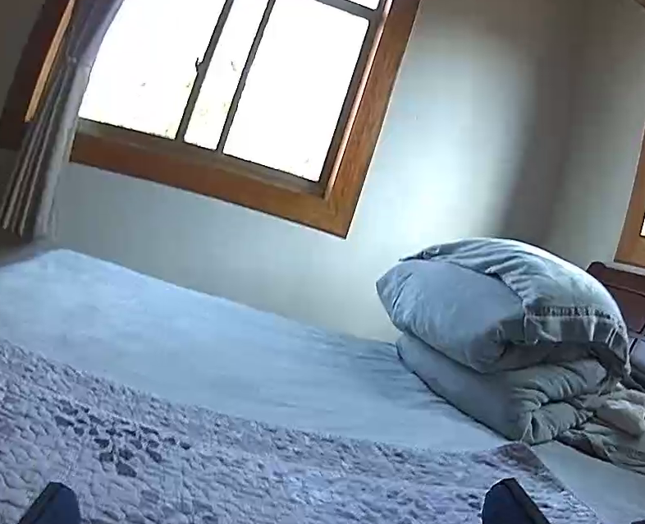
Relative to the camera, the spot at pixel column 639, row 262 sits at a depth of 181 cm.
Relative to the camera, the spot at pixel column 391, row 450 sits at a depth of 85 cm.
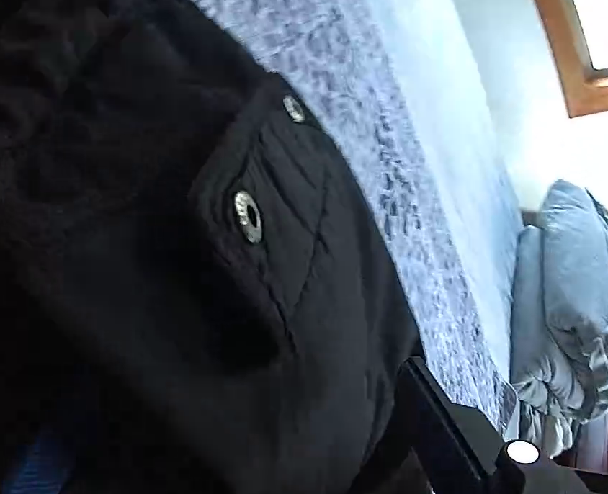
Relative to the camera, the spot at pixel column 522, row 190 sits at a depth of 213 cm.
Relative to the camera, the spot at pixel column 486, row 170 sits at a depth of 120 cm.
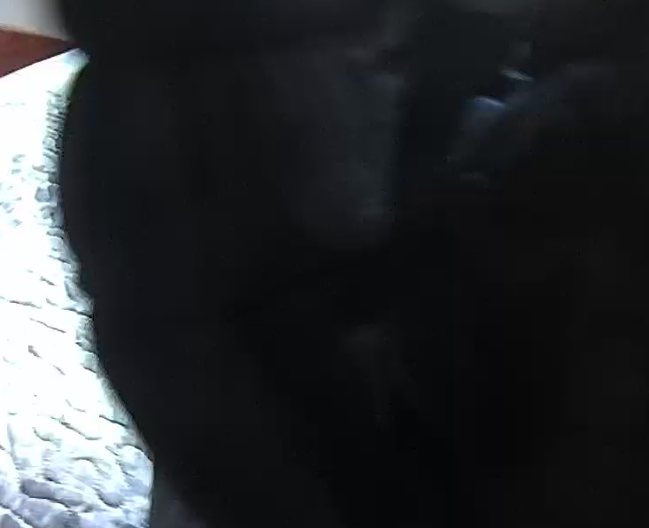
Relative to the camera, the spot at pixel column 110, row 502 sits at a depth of 24 cm.
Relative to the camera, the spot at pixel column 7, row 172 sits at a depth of 48 cm.
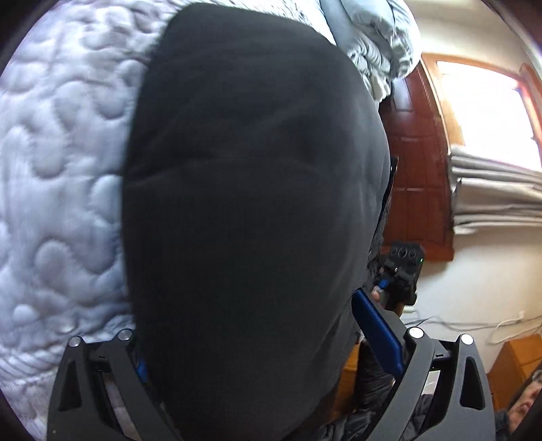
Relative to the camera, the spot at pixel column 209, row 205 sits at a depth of 6 cm.
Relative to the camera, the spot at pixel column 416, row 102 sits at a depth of 96 cm.
